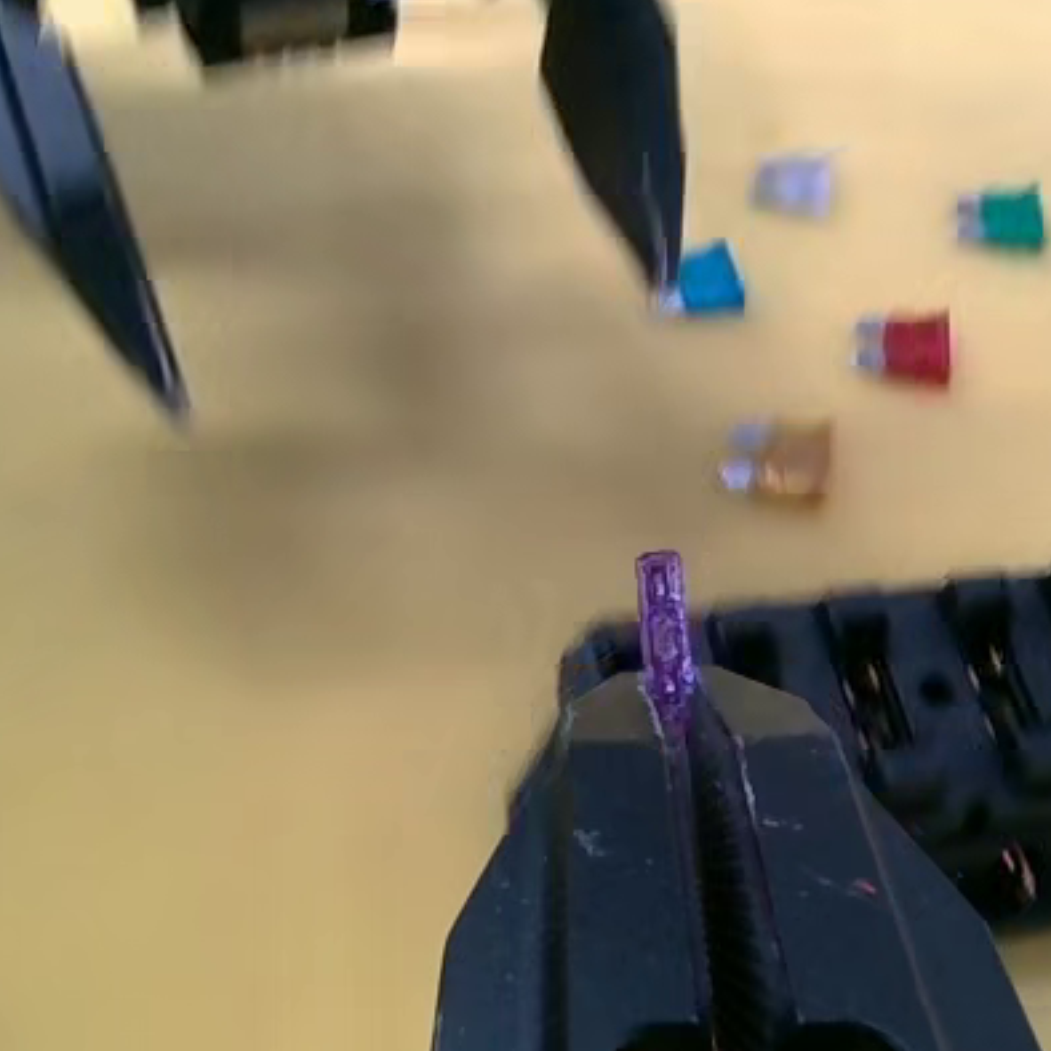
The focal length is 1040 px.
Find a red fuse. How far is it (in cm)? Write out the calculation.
Position in the image: (908, 348)
Edge pixels: (857, 349), (950, 349)
Span in pixels = 950 - 857 = 93 px
Real span ≈ 1.7 cm
Distance = focal length * real span / span in pixels = 1040 * 1.7 / 93 = 19.0 cm
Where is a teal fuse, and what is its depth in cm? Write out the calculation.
Position in the image: (1004, 220)
Edge pixels: (958, 218), (1044, 218)
Span in pixels = 1044 - 958 = 86 px
Real span ≈ 1.7 cm
Distance = focal length * real span / span in pixels = 1040 * 1.7 / 86 = 20.6 cm
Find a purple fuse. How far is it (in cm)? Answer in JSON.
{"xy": [665, 646], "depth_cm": 9.9}
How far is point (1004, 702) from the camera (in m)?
0.14
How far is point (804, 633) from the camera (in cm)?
14.1
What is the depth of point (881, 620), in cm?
14.1
